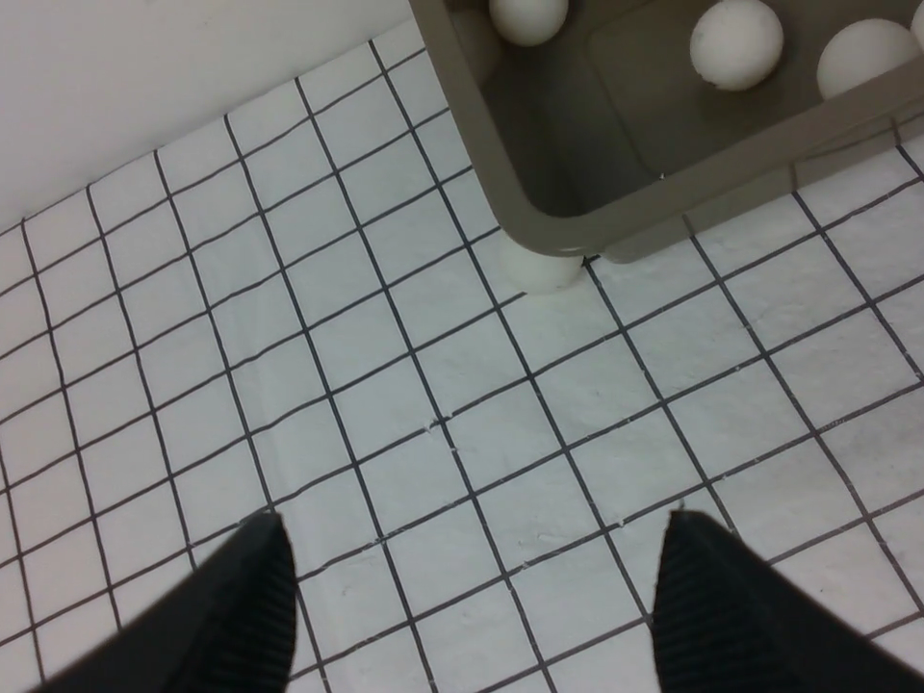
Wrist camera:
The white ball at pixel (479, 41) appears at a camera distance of 0.402 m.
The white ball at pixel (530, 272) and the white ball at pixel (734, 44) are 0.136 m apart.
